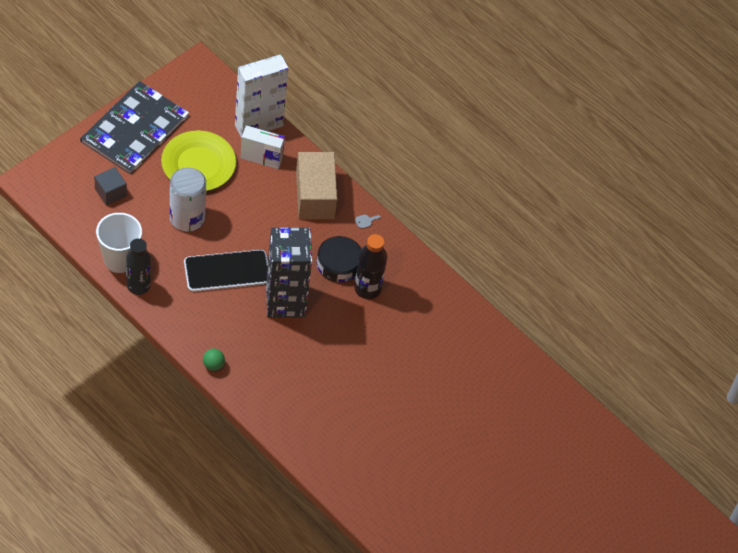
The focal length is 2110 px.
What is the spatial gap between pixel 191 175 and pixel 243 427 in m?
0.480

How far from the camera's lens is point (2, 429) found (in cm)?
451.1

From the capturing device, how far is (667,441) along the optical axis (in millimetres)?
4640

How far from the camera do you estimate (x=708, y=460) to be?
4624 mm

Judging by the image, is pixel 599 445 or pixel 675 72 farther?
pixel 675 72

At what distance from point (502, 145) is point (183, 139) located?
1.208 meters

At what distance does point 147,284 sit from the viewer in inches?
151.07

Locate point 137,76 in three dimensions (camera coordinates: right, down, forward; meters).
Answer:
(-0.553, -0.478, 5.050)

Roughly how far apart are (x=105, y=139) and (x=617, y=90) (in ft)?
5.255

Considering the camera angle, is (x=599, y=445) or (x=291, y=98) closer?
(x=599, y=445)

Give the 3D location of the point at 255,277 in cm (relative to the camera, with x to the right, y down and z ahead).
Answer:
(-21.0, 0.3, 388.6)

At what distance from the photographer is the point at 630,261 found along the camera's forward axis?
16.040ft

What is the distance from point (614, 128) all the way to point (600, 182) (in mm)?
167

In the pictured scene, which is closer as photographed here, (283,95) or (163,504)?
(283,95)

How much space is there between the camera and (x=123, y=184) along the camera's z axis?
3.929 meters

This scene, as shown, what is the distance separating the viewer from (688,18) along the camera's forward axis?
5301mm

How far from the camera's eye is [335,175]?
395.3cm
